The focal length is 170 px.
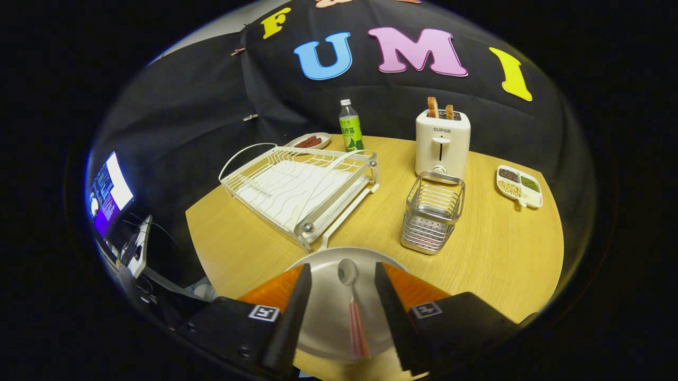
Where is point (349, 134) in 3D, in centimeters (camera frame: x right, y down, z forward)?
(1.6, -21.3, 47.8)

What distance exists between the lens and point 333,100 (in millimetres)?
674

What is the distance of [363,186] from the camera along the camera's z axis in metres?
0.380

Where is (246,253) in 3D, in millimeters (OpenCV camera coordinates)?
(-195, 127, 292)

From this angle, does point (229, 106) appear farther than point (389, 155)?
Yes

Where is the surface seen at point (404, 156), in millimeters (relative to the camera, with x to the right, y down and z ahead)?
(187, -148, 502)

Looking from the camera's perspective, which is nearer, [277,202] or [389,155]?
[277,202]

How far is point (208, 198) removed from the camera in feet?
1.768

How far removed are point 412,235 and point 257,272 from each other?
0.873 feet

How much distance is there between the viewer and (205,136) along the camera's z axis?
0.670 metres

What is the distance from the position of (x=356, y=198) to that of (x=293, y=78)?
0.821 m

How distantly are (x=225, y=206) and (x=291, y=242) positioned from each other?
12.70 inches

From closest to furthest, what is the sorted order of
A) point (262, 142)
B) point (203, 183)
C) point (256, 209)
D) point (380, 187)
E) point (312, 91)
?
1. point (256, 209)
2. point (380, 187)
3. point (312, 91)
4. point (203, 183)
5. point (262, 142)

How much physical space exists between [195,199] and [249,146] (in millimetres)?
497

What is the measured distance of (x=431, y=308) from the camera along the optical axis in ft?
0.199

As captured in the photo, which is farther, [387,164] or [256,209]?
[387,164]

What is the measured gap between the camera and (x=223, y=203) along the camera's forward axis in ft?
1.553

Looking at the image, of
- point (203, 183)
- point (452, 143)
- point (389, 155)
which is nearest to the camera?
point (452, 143)

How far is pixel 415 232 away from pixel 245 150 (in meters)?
1.056

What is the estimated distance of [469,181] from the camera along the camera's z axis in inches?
13.54

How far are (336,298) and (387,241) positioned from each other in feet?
0.426

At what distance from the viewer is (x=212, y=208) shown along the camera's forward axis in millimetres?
465

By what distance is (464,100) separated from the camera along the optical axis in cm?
41.3
